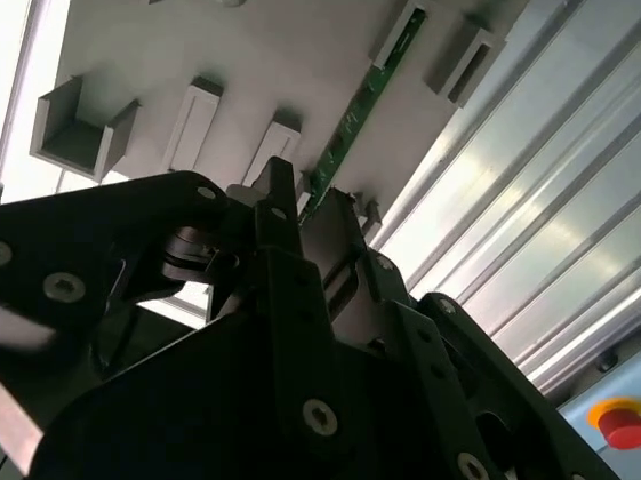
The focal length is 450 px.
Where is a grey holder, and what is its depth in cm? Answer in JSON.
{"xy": [78, 146], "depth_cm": 24.3}
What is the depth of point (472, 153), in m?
0.266
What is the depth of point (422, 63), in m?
0.233
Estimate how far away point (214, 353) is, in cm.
7.7
